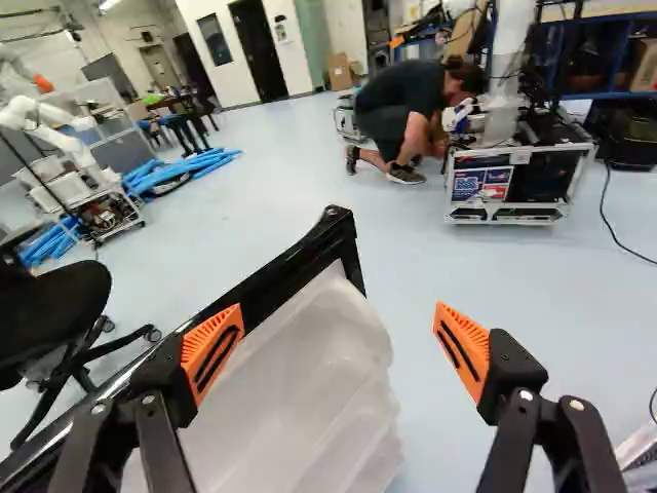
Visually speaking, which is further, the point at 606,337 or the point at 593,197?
the point at 593,197

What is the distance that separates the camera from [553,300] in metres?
0.966

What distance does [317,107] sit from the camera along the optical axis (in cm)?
487.2

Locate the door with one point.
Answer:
(268, 292)

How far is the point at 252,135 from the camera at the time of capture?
434.8cm

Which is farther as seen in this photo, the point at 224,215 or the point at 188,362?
the point at 224,215

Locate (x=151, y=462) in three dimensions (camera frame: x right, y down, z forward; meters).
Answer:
(-0.064, 0.070, 0.081)

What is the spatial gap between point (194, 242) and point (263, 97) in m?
6.201

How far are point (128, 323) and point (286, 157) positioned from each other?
2.342 metres

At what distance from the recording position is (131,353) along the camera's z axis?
1214 millimetres

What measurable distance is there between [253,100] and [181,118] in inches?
158.03

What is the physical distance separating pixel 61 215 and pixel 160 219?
793 millimetres

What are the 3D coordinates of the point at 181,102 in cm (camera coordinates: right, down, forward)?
(-319.8, -314.3, 491.5)

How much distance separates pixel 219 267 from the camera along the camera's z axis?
160.3 centimetres

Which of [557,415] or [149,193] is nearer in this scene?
[557,415]

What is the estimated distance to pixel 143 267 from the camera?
1.799m

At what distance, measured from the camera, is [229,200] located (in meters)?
2.383

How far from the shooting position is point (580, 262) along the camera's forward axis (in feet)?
3.513
